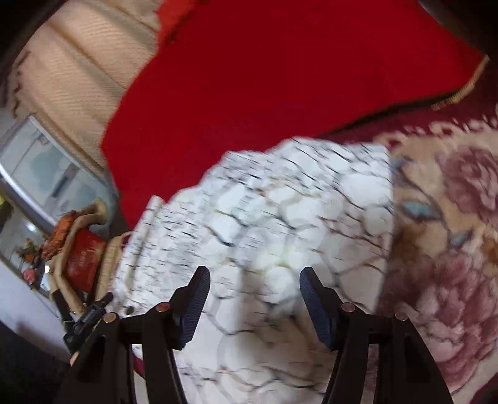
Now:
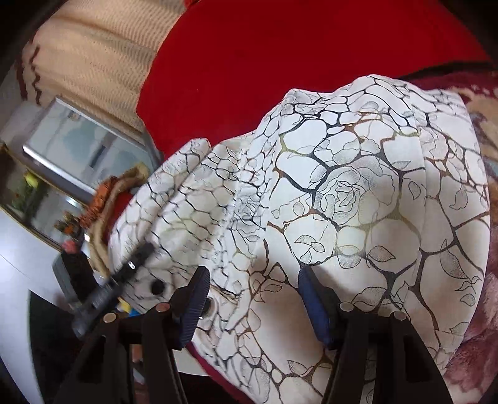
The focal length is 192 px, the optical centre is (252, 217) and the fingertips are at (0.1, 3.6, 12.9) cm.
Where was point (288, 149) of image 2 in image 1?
[215, 210]
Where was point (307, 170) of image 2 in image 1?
[227, 227]
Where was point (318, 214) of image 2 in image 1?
[233, 262]
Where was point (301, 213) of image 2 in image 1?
[220, 261]
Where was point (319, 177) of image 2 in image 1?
[235, 233]
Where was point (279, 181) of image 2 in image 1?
[207, 235]
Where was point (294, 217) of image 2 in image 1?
[216, 264]
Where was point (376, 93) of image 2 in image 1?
[293, 157]
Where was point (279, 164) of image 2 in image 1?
[208, 221]
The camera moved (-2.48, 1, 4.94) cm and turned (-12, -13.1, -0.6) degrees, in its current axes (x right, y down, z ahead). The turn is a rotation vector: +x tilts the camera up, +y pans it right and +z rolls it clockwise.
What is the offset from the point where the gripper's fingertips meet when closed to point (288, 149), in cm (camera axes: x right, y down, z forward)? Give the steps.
In image 1: (215, 210)
Lens distortion: small
Without the rotation = (215, 210) rotated by (12, 13.1, 0.6) degrees = (259, 169)
Parallax in x = 259 - 288 = -29 px
Pixels from centre = 259 - 252 = 7 px
Depth = (focal length * move right - pixels from centre * move ahead) / parallax = (192 * (-2.48) - 7 * 4.94) / (-29) = (-476.16 - 34.58) / (-29) = -510.74 / (-29) = 17.6 cm
Right of the camera: about 3.5 cm
Down from the camera: about -6.6 cm
From the fingertips = (right, down, depth) - fingertips = (3.5, -6.6, 17.6) - (0.1, 3.6, 12.9) = (3.4, -10.2, 4.7) cm
Between the fingers? no
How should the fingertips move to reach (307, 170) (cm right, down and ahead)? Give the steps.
In image 1: (227, 227)
Lens distortion: small
Without the rotation = (227, 227) rotated by (12, 13.1, 0.6) degrees = (271, 186)
Parallax in x = 271 - 307 = -36 px
Pixels from centre = 271 - 252 = 19 px
Depth = (focal length * move right - pixels from centre * move ahead) / parallax = (192 * (-2.48) - 19 * 4.94) / (-36) = (-476.16 - 93.86) / (-36) = -570.02 / (-36) = 15.8 cm
Right of the camera: about 4.7 cm
Down from the camera: about -4.1 cm
From the fingertips = (right, down, depth) - fingertips = (4.7, -4.1, 15.8) - (0.1, 3.6, 12.9) = (4.6, -7.7, 2.9) cm
Between the fingers? no
